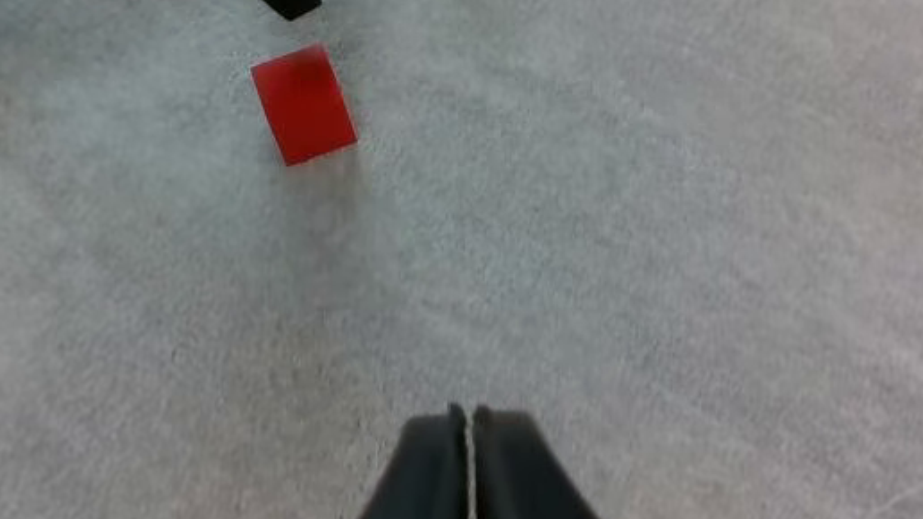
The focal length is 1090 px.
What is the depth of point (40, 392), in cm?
50.5
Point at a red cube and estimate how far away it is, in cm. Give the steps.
Location: (304, 104)
Endpoints: (286, 55), (321, 154)
Apparent size = √((321 − 286)² + (154 − 55)²) = 105 px
Real size ≈ 5.4 cm
Depth = focal length × real size / apparent size = 1090 × 5.4 / 105 = 56.1 cm
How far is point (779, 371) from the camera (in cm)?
44.8
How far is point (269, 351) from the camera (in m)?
0.50
